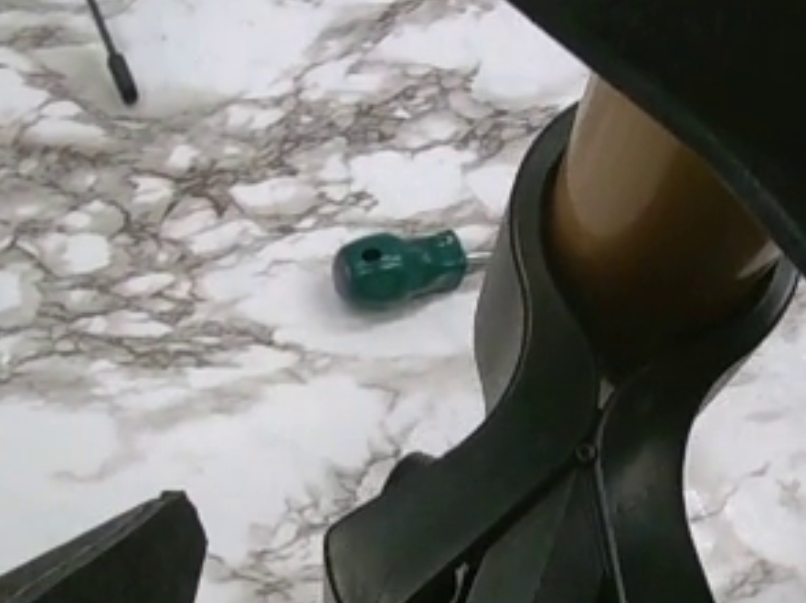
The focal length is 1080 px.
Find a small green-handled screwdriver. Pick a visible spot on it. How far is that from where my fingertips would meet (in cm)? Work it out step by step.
Where the fingertips would meet: at (515, 529), depth: about 14.9 cm
Small green-handled screwdriver: at (379, 269), depth: about 48.0 cm
Forward = object depth - fingertip depth = 48.0 - 14.9 = 33.1 cm
Right of the fingertips: about -7.5 cm
Down from the fingertips: about -7.4 cm
Straight-line distance = sqrt(forward^2 + right^2 + down^2) = sqrt(33.1^2 + (-7.5)^2 + (-7.4)^2) = 34.7 cm
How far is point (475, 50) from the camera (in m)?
0.585
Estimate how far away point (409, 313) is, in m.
0.509
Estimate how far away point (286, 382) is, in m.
0.481
